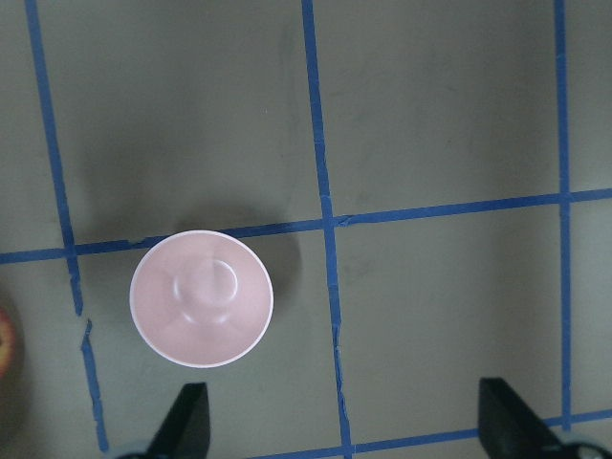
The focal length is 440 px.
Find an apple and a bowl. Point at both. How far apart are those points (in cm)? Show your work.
Apple: at (7, 329), depth ~ 42.4 cm
Bowl: at (201, 289), depth ~ 42.3 cm
Difference across the image ~ 19.1 cm
Depth difference = 42.4 - 42.3 = 0.1 cm
Distance = sqrt(difference across the image**2 + depth difference**2) = sqrt(19.1**2 + 0.1**2) = 19.1 cm
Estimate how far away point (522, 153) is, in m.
0.43
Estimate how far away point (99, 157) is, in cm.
41.1
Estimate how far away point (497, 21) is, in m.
0.42
